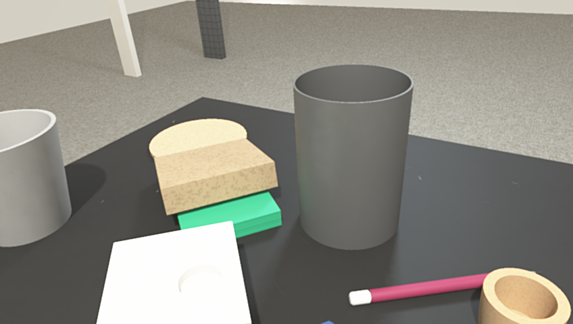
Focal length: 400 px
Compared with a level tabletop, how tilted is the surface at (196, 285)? 0°
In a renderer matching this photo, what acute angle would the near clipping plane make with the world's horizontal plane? 60°
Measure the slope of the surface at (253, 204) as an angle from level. 0°
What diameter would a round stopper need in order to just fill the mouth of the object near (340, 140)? 6.9 centimeters
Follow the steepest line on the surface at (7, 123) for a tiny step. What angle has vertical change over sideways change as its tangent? 81°
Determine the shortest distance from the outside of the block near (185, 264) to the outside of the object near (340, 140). 5.2 centimeters
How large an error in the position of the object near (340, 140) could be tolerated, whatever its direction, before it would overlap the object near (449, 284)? 3.8 centimeters
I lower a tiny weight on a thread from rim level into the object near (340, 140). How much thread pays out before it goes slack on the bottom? 9.5 centimeters
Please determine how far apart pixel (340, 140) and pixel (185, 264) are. 10.7 centimeters
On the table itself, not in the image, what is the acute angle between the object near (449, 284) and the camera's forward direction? 85°
